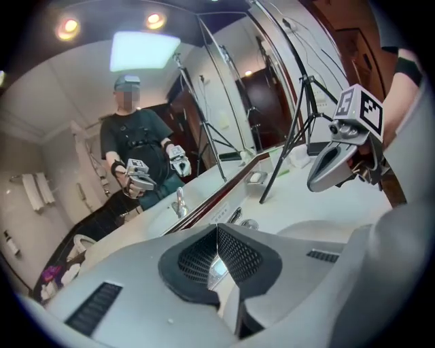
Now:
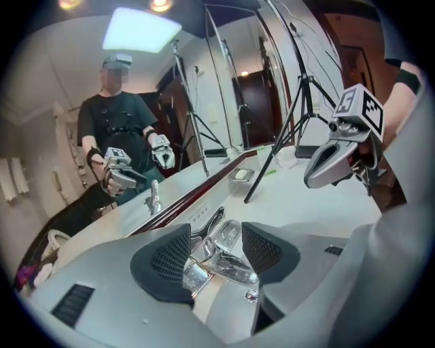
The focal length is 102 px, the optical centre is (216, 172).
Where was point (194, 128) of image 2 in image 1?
[208, 136]
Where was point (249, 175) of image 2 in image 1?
[263, 177]
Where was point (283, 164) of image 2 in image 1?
[296, 163]
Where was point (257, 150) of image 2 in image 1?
[269, 152]
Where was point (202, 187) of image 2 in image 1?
[222, 192]
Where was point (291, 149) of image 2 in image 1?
[302, 147]
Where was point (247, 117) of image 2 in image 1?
[257, 120]
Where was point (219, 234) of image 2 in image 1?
hidden
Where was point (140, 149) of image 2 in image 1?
[160, 160]
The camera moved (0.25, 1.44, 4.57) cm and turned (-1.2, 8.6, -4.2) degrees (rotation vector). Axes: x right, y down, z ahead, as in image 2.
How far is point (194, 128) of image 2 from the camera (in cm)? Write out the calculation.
Match in image 1: (208, 136)
Lens distortion: small
Without the rotation = (208, 136) rotated by (1.2, -8.6, 4.2) degrees = (195, 132)
Disparity in y = 132 − 128 = 4 px, too small to triangulate
Depth ≈ 55.2 cm
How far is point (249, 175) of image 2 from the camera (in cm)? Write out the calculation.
Match in image 1: (263, 177)
Lens distortion: small
Without the rotation = (263, 177) rotated by (1.2, -8.6, 4.2) degrees = (245, 177)
Disparity in x = 245 − 249 = -4 px, too small to triangulate
Depth ≈ 39.3 cm
